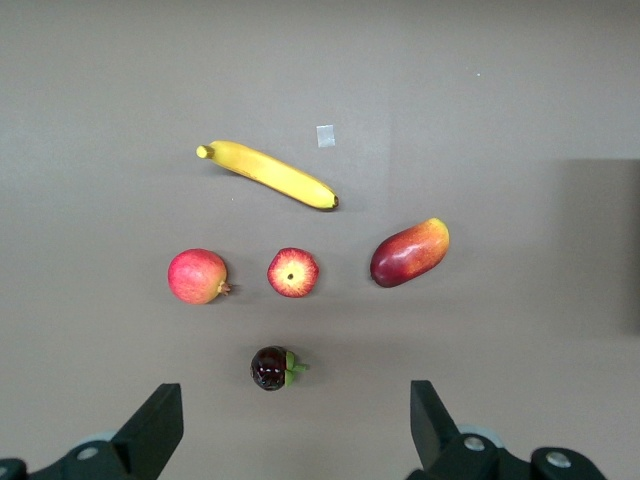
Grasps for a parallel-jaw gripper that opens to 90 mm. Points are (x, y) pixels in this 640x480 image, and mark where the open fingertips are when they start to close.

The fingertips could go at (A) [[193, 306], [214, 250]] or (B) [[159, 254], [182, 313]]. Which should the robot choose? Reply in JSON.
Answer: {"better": "A", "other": "slips"}

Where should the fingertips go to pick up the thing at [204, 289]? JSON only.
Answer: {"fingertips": [[184, 246], [214, 304]]}

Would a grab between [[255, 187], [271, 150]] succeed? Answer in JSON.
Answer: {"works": true}

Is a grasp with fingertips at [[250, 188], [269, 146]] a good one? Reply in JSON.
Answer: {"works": true}

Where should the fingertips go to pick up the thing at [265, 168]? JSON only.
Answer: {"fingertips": [[270, 195], [287, 156]]}

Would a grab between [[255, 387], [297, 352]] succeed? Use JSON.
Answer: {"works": true}

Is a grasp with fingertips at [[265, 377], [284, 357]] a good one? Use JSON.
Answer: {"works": false, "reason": "too_narrow"}

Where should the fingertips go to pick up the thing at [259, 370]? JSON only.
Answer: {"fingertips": [[251, 386], [295, 346]]}

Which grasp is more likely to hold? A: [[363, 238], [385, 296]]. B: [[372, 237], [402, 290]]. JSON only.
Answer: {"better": "B", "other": "slips"}

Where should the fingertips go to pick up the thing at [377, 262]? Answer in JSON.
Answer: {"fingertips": [[394, 226], [421, 278]]}

